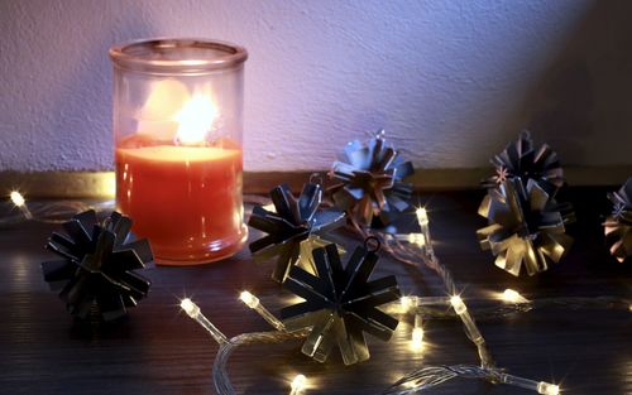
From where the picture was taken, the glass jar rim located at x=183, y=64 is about 63.8 centimetres away.
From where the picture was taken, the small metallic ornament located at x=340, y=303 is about 57.4 centimetres away.
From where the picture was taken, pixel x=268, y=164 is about 75.4 centimetres away.
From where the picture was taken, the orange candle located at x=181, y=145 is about 65.8 centimetres away.
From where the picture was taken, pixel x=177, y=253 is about 65.8 centimetres away.
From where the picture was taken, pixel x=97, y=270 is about 59.2 centimetres away.
